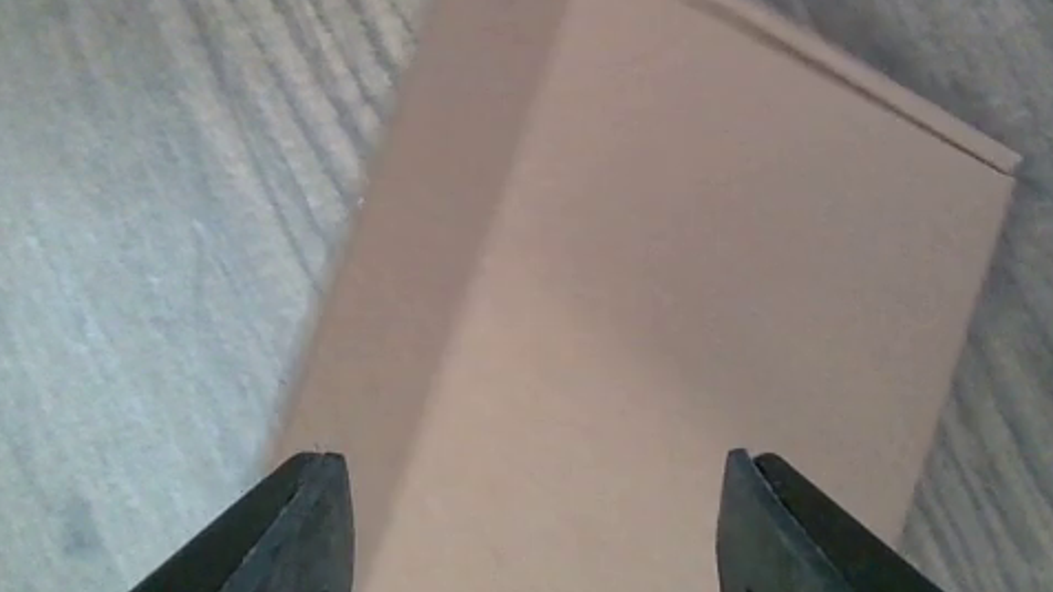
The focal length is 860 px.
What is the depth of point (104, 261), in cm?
24.5
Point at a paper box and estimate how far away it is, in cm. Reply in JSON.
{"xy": [661, 237], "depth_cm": 24.1}
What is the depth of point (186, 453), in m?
0.24
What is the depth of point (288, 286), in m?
0.24
